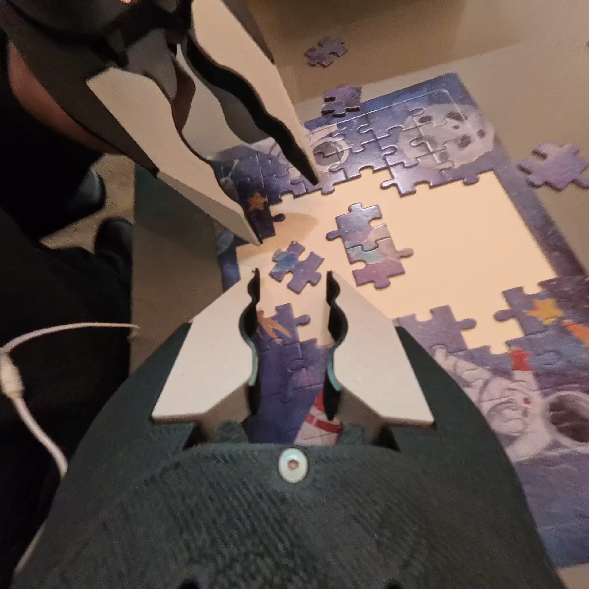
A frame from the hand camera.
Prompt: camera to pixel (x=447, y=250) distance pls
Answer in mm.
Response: 161 mm.

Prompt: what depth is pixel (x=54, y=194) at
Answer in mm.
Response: 258 mm.

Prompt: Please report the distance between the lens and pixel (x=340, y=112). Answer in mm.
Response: 205 mm.

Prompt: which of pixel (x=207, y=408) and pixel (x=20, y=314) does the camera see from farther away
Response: Pixel (x=20, y=314).

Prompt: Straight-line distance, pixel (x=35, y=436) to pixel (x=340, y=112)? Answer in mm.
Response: 295 mm.

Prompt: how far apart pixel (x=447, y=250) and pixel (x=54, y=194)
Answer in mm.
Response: 371 mm.

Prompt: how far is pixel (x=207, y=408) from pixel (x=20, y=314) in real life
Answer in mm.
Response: 157 mm.

